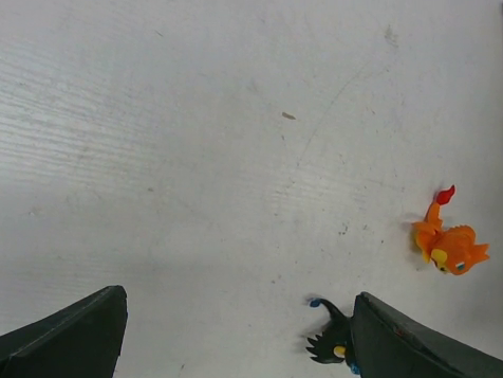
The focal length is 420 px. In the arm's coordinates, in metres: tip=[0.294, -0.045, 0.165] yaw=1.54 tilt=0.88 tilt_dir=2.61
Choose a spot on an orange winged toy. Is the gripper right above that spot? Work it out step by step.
Orange winged toy: at (454, 252)
Spot straight below the gripper: (133, 247)
Error right in the picture ~ 0.276 m
Error up in the picture ~ -0.015 m
Picture right, in the arm's axes = (cos(yaw), sin(yaw)) = (cos(1.54), sin(1.54)) = (0.031, 1.000)
Picture up, in the arm's axes = (-sin(yaw), cos(yaw)) = (-1.000, 0.031)
Move = error right * picture right + error up * picture up = 0.276 * (0.031, 1.000) + (-0.015) * (-1.000, 0.031) = (0.024, 0.276) m
Target = tip + move = (0.294, -0.045) + (0.024, 0.276) = (0.318, 0.231) m
Distance to move = sqrt(0.024**2 + 0.276**2) = 0.277 m
Lined up (within 0.02 m)? 0.277 >= 0.02, so no
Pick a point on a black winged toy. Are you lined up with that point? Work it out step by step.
Black winged toy: at (332, 346)
Spot straight below the gripper: (133, 247)
Error right in the picture ~ 0.158 m
Error up in the picture ~ -0.090 m
Picture right, in the arm's axes = (cos(yaw), sin(yaw)) = (cos(1.54), sin(1.54)) = (0.031, 1.000)
Picture up, in the arm's axes = (-sin(yaw), cos(yaw)) = (-1.000, 0.031)
Move = error right * picture right + error up * picture up = 0.158 * (0.031, 1.000) + (-0.090) * (-1.000, 0.031) = (0.095, 0.155) m
Target = tip + move = (0.294, -0.045) + (0.095, 0.155) = (0.389, 0.110) m
Distance to move = sqrt(0.095**2 + 0.155**2) = 0.182 m
Lined up (within 0.02 m)? 0.182 >= 0.02, so no
